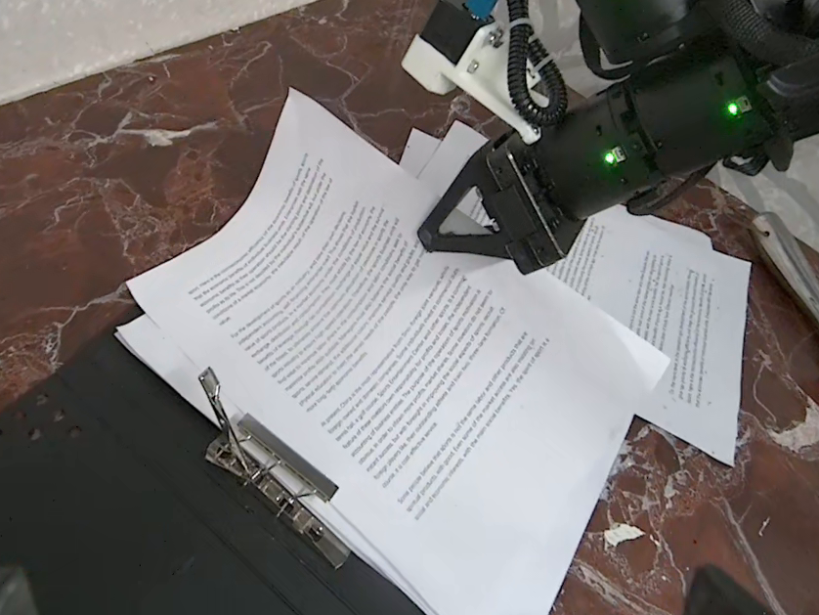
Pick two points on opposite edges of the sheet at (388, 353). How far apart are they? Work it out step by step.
True size ≈ 31.7 cm
Edges: (231, 219), (586, 521)
Size in the image = √((586 - 231)² + (521 - 219)²) = 466 px
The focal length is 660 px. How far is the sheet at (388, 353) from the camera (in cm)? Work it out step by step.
Depth = focal length · true size / size in the image = 660 · 31.7 / 466 = 44.9 cm
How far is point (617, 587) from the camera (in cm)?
39.0
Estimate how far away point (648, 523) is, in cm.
42.0
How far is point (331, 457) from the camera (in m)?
0.405
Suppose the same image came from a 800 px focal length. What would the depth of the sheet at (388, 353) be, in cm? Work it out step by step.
Depth = focal length · true size / size in the image = 800 · 31.7 / 466 = 54.4 cm
